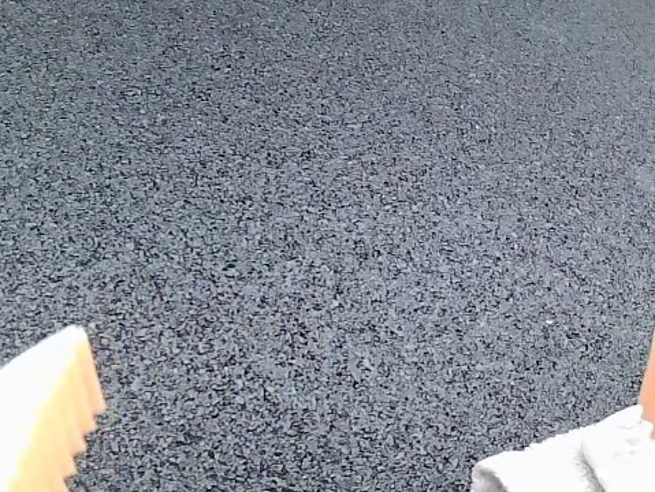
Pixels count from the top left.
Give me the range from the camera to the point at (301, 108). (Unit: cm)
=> Close to 27.8 centimeters.
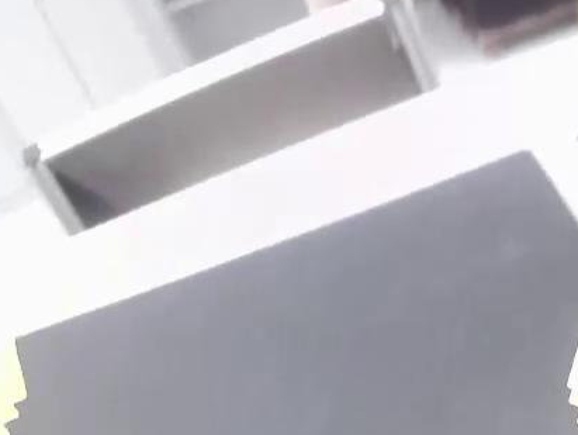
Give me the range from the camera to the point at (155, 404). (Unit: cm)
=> Close to 71.0 centimeters.
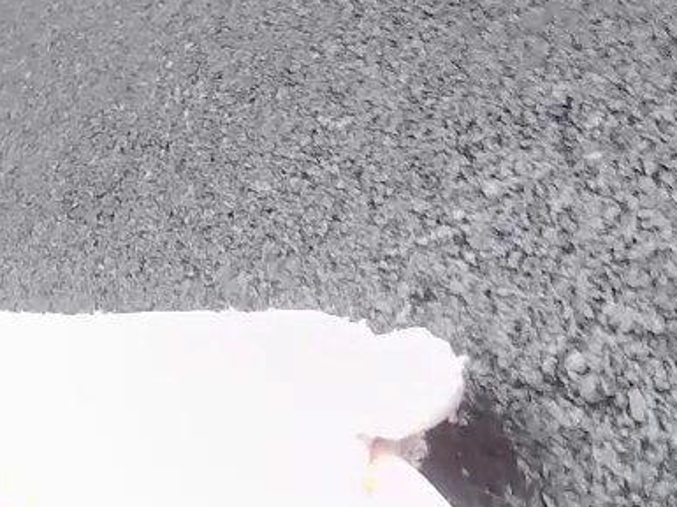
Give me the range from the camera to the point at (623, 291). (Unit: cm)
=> Close to 11.0 centimeters.
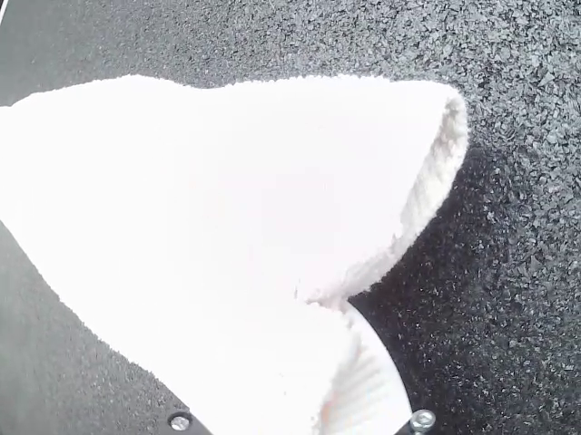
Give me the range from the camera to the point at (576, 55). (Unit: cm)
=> Close to 8.4 centimeters.
